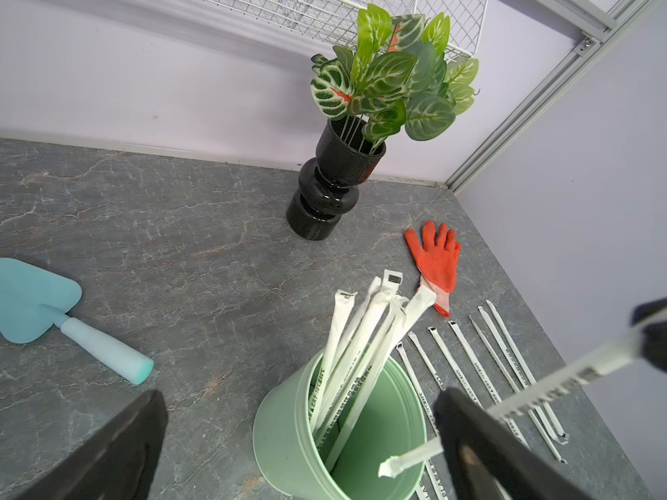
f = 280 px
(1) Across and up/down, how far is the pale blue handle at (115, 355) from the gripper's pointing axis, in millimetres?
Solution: It's 182 millimetres left and 132 millimetres down.
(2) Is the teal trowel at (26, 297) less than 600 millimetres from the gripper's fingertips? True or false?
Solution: True
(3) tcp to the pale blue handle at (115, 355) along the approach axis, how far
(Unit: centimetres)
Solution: Close to 14.5 centimetres.
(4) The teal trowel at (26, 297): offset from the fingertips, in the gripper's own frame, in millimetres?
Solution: Move 289 millimetres left, 94 millimetres down and 184 millimetres forward.
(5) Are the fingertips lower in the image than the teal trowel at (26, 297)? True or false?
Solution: True.
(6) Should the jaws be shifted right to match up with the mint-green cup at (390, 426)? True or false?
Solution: True
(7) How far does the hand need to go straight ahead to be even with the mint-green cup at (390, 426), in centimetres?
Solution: Approximately 9.2 centimetres.
